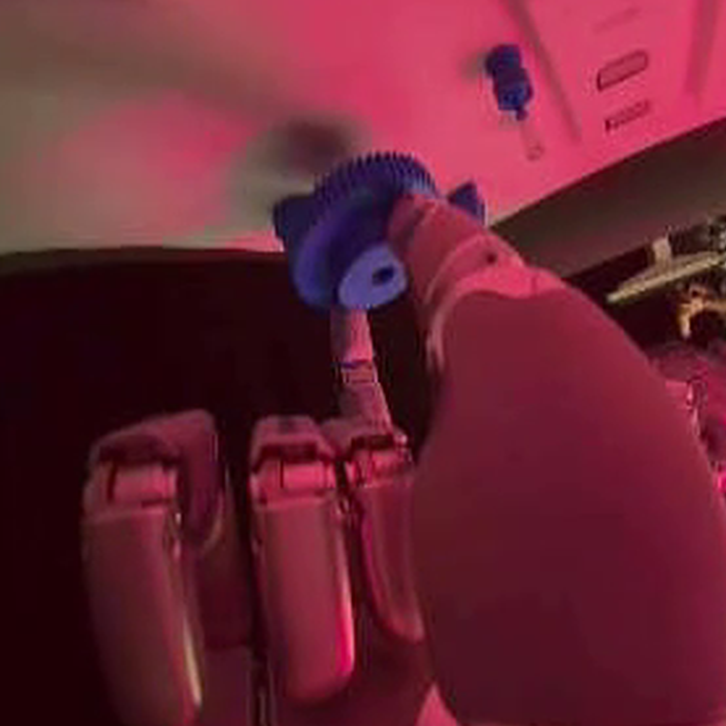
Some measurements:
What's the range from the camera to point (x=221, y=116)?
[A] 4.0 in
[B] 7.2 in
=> [A] 4.0 in
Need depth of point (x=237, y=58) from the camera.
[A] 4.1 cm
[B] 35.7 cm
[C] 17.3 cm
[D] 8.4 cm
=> [D] 8.4 cm
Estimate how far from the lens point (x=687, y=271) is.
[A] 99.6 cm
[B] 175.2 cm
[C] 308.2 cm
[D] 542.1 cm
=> [A] 99.6 cm
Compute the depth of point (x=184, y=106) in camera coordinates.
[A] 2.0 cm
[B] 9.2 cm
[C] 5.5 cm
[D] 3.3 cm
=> [B] 9.2 cm
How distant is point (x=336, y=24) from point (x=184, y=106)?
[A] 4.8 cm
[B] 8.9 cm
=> [A] 4.8 cm
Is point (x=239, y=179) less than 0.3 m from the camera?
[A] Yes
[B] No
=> [A] Yes
